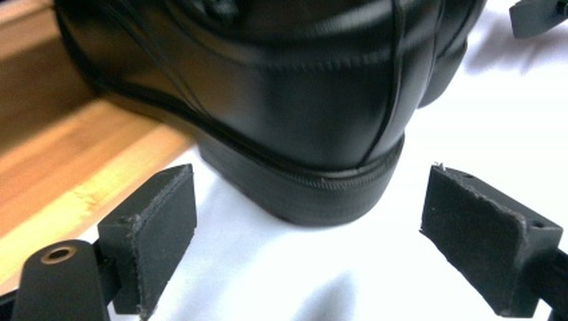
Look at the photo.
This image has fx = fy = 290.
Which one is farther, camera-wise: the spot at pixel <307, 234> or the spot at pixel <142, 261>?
the spot at pixel <307, 234>
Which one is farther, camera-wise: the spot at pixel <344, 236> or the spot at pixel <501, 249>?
the spot at pixel <344, 236>
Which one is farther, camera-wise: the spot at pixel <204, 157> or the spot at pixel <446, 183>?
the spot at pixel <204, 157>
